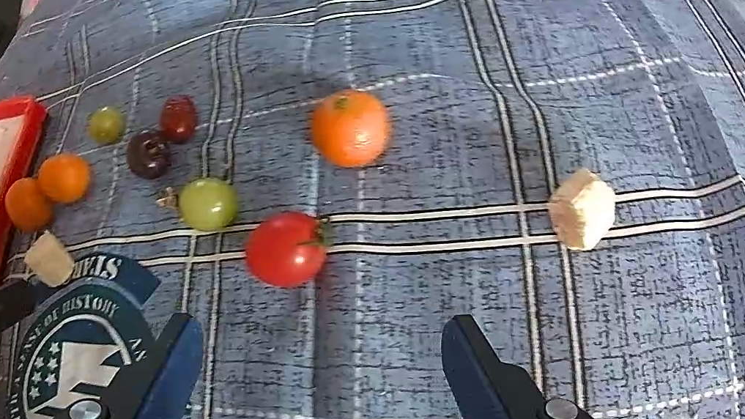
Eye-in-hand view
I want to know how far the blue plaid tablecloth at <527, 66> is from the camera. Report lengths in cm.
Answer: I'd say 20 cm.
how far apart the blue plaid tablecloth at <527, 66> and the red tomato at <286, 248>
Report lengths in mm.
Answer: Approximately 150 mm.
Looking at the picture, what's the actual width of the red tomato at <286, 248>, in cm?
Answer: It's about 3 cm across.
